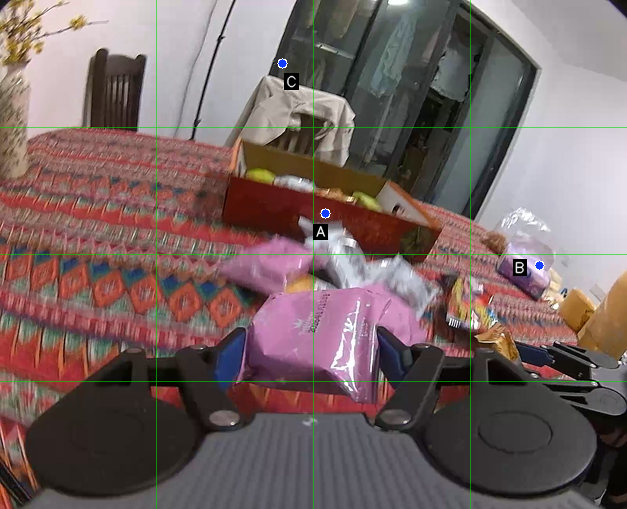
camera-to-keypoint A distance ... 14.7 inches
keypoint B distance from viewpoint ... 21.4 inches
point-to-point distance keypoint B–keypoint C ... 77.9 inches
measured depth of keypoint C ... 67.5 inches
